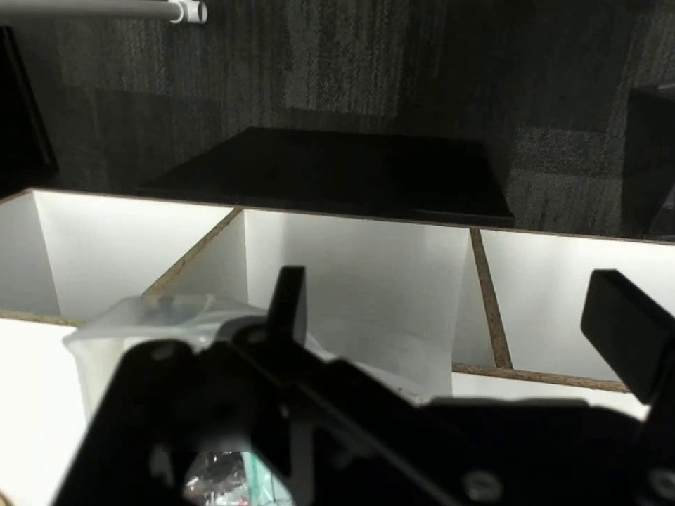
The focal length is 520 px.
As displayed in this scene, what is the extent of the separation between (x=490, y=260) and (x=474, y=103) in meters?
0.507

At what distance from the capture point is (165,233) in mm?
697

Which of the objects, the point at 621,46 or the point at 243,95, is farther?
the point at 243,95

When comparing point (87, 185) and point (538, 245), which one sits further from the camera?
point (87, 185)

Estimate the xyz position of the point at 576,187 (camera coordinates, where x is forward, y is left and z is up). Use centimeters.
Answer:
(106.6, -49.8, 13.7)

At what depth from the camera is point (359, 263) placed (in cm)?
67.5

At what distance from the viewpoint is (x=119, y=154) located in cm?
121.8

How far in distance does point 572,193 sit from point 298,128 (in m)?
0.596

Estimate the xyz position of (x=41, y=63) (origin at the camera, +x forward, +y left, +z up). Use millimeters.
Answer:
(1159, 653, 419)

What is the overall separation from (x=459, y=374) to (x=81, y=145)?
3.778ft

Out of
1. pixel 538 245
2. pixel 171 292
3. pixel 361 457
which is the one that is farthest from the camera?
pixel 538 245

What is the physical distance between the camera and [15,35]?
1142 millimetres

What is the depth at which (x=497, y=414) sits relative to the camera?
92mm

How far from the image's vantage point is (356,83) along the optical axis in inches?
41.53

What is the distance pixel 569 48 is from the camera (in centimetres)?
96.4

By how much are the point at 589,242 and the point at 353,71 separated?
624mm

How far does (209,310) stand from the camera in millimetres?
218

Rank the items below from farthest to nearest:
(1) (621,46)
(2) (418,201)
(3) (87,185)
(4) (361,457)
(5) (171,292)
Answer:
(3) (87,185)
(1) (621,46)
(2) (418,201)
(5) (171,292)
(4) (361,457)

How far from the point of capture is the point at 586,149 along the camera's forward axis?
1.034 m

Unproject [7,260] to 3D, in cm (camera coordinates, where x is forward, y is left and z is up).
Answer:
(66.8, 42.1, -0.9)

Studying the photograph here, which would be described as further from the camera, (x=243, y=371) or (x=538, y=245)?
(x=538, y=245)

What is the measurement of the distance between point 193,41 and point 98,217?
1.778 ft

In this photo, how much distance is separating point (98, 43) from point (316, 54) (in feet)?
1.563
